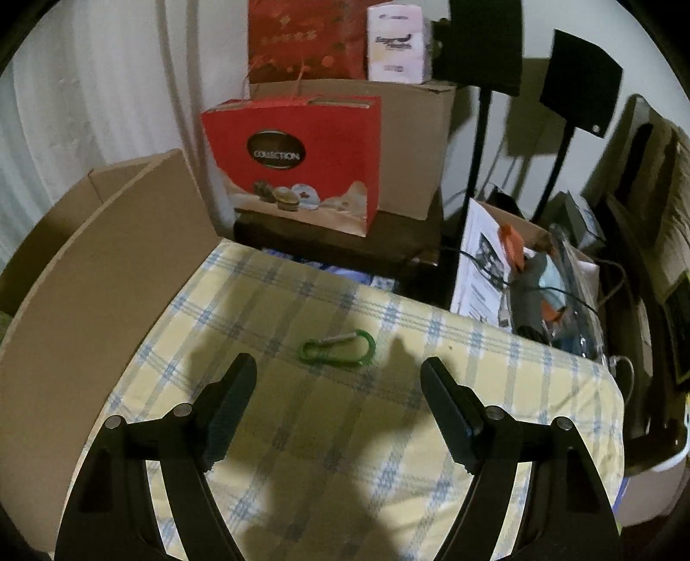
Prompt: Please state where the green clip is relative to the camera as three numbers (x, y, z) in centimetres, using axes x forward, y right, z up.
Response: (15.2, -1.5, -3.9)

